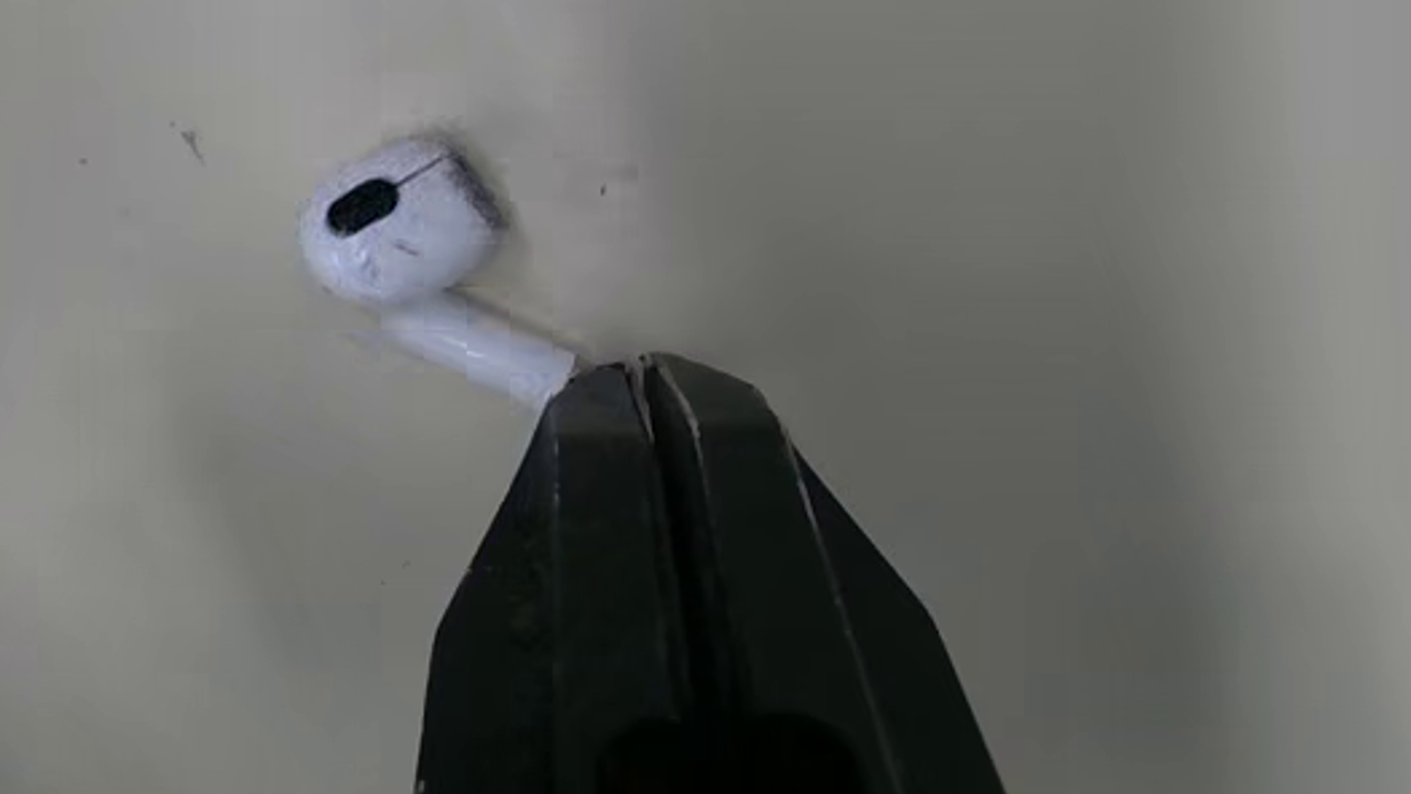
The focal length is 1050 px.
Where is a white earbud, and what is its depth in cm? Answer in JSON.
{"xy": [401, 226], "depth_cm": 9.9}
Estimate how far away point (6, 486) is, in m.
0.109
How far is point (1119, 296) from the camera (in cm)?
10.3
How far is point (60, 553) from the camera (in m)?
0.111
